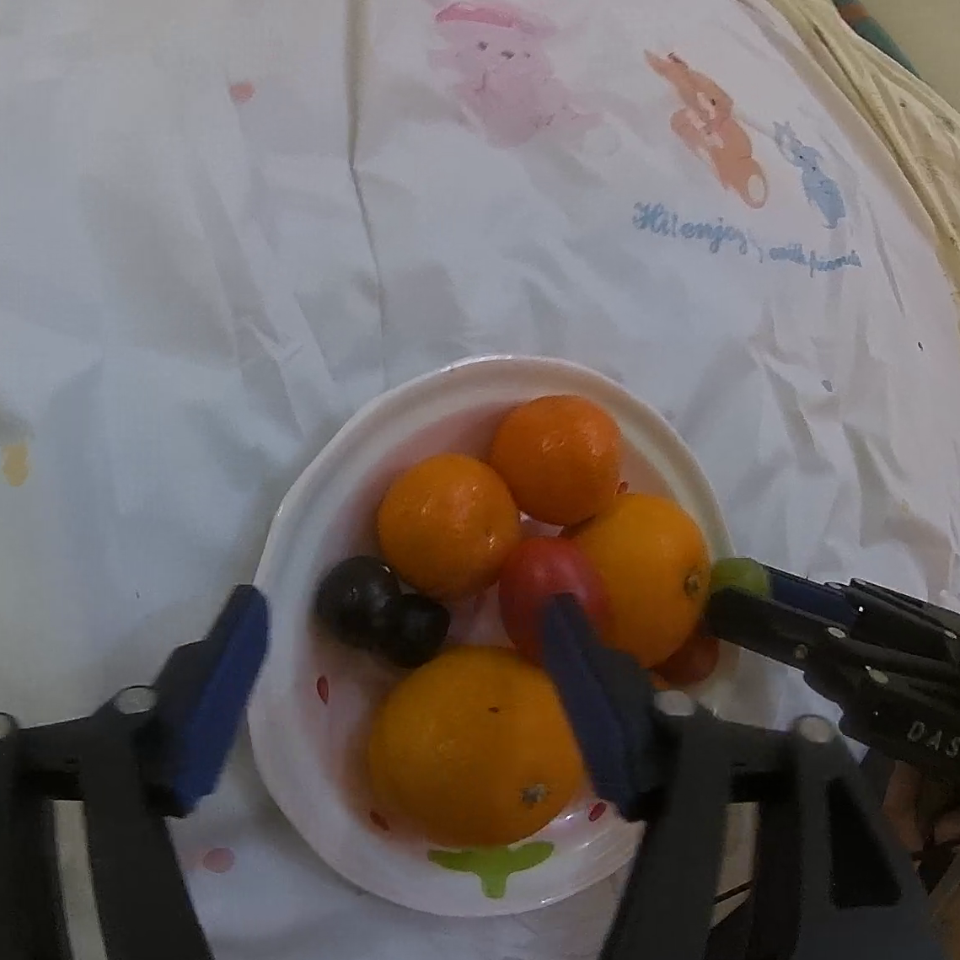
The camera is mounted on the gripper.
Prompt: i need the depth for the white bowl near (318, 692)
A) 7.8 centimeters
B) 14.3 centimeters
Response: B)

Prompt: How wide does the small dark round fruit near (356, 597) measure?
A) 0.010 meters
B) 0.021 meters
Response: B)

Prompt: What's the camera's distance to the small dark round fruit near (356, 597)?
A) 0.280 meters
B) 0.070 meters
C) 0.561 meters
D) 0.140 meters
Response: D)

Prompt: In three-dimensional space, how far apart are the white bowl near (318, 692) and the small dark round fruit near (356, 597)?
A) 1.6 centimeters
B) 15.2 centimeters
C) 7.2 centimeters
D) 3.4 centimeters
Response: D)

